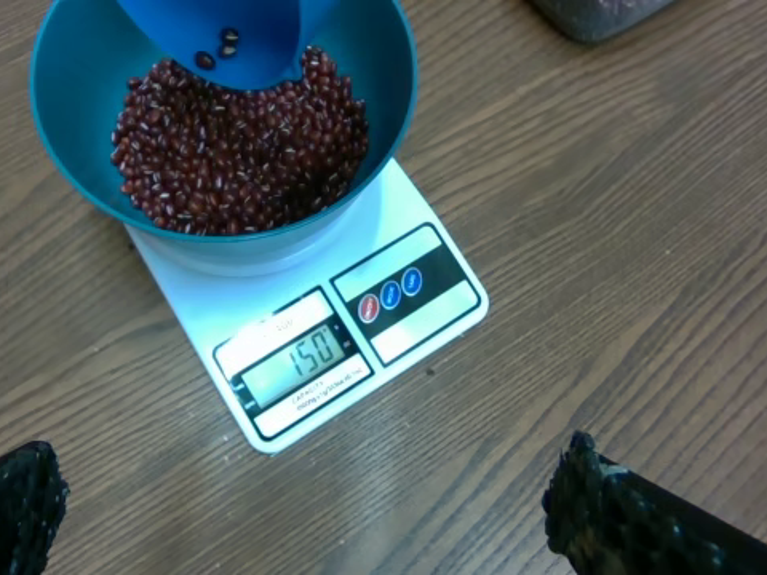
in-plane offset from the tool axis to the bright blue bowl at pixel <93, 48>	4.3 in to the left; 2.6 in up.
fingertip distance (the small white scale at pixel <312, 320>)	7.3 in.
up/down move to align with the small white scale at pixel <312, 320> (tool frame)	2.6 in down.
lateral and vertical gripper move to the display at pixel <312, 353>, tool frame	0.1 in to the left; 3.1 in down.
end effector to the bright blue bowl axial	8.2 in.
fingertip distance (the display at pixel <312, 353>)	7.1 in.
